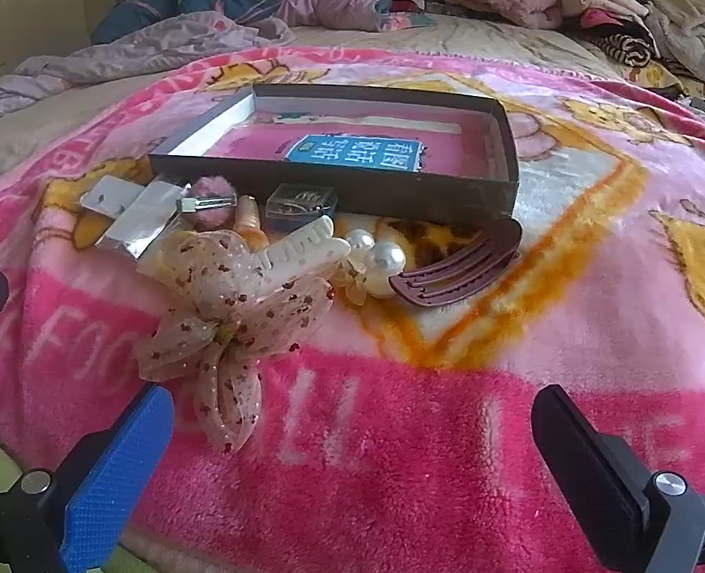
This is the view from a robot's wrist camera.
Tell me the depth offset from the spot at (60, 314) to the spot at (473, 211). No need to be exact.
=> About 6 centimeters.
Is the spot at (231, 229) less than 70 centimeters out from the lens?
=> Yep.
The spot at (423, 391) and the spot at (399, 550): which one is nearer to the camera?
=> The spot at (399, 550).
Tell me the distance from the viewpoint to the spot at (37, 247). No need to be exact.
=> About 29 centimeters.
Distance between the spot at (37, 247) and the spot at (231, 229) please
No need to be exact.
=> About 17 centimeters.
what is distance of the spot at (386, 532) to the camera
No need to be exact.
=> About 18 centimeters.
